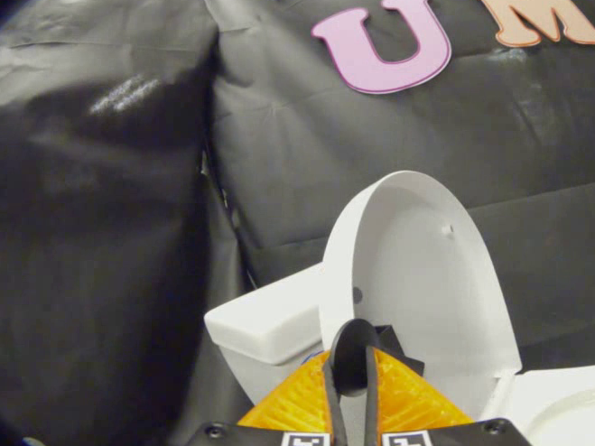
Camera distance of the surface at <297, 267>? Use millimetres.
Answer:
Looks like 684 mm.
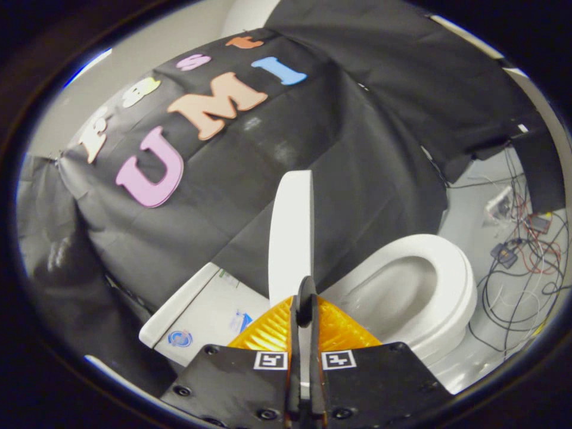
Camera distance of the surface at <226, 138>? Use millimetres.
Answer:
Looks like 631 mm.
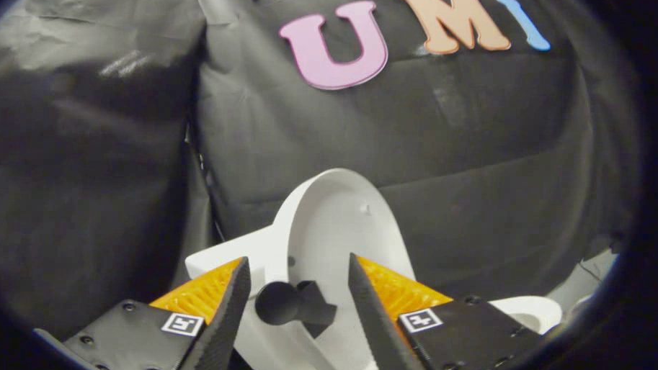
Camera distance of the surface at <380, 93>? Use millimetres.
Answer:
Looks like 553 mm.
